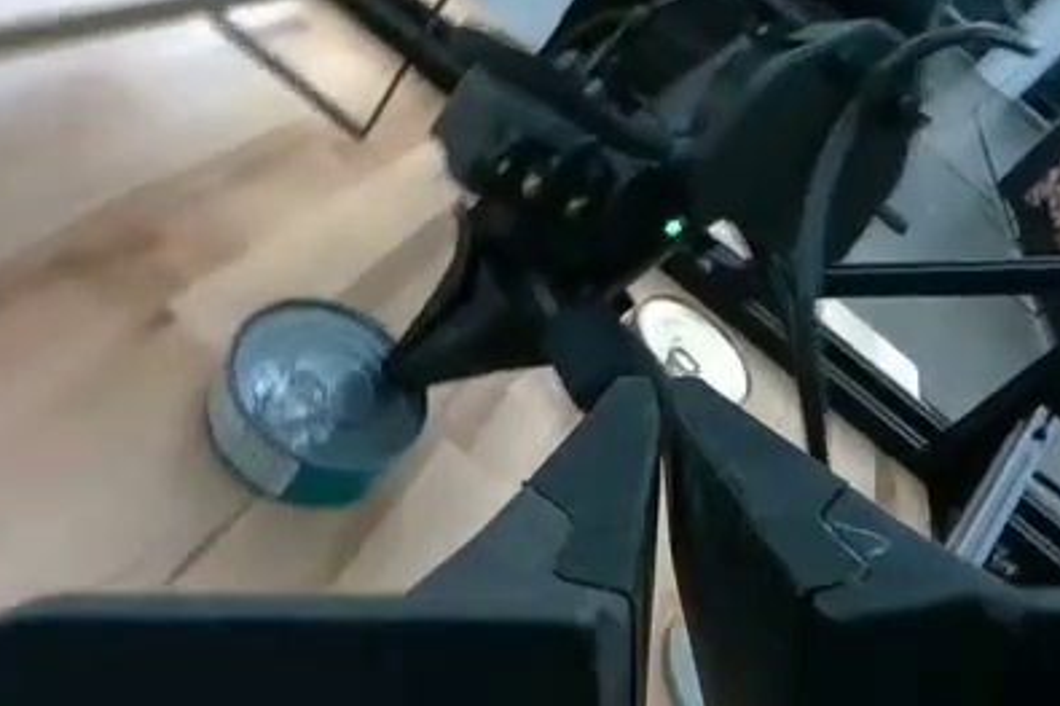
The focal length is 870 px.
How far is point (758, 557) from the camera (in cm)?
6.6
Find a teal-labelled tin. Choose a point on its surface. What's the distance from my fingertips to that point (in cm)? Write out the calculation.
Where the fingertips would meet: at (662, 413), depth ≈ 11.0 cm
Teal-labelled tin: at (315, 425), depth ≈ 33.8 cm
Ahead = object depth - fingertip depth = 33.8 - 11.0 = 22.8 cm
Right of the fingertips ≈ -11.4 cm
Down from the fingertips ≈ 4.5 cm
Straight-line distance = sqrt(ahead^2 + right^2 + down^2) = sqrt(22.8^2 + (-11.4)^2 + 4.5^2) = 25.9 cm
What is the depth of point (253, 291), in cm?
41.1
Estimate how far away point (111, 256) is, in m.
0.38
